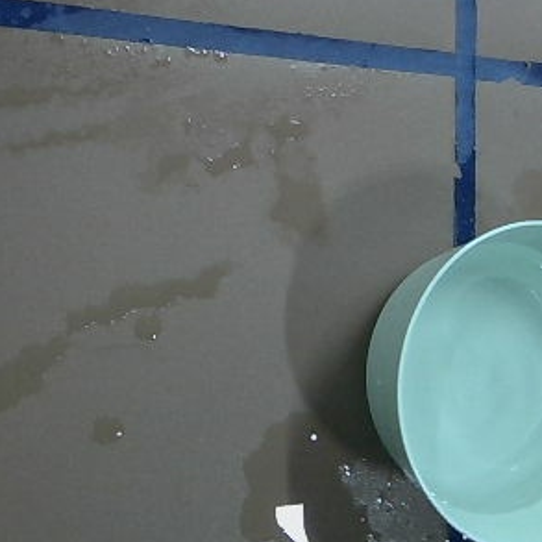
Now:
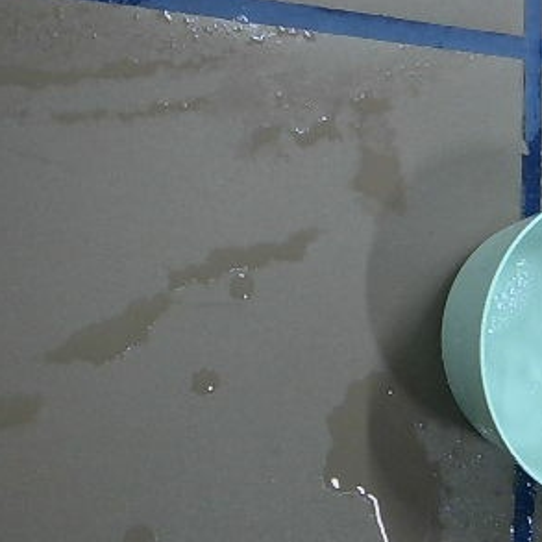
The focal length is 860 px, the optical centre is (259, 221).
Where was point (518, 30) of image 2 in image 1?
[450, 46]
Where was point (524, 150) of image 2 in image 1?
[456, 174]
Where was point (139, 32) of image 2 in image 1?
[31, 57]
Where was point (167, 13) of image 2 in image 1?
[62, 36]
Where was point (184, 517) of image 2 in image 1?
out of view
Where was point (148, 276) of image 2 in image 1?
[43, 319]
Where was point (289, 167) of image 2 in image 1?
[199, 198]
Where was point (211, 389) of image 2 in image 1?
[114, 438]
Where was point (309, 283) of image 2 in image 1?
[222, 322]
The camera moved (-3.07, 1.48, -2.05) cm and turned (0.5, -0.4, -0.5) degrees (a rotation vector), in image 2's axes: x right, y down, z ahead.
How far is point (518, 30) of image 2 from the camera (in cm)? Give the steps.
Match in image 1: (450, 46)
Lens distortion: small
Without the rotation = (450, 46) rotated by (-0.5, 0.4, 0.5) degrees = (457, 55)
Shift in x = 457 − 518 = -61 px
Pixels from centre = 457 − 259 = 198 px
Depth = (focal length × move right − pixels from centre × move ahead) / shift = (860 × (-3.07) − 198 × (-2.05)) / (-61) = (-2640.2 − (-405.9)) / (-61) = -2234.3 / (-61) = 36.6 cm
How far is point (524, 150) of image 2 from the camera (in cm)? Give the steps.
Match in image 1: (456, 174)
Lens distortion: small
Without the rotation = (456, 174) rotated by (-0.5, 0.4, 0.5) degrees = (463, 183)
Shift in x = 463 − 524 = -61 px
Pixels from centre = 463 − 259 = 204 px
Depth = (focal length × move right − pixels from centre × move ahead) / shift = (860 × (-3.07) − 204 × (-2.05)) / (-61) = (-2640.2 − (-418.2)) / (-61) = -2222 / (-61) = 36.4 cm
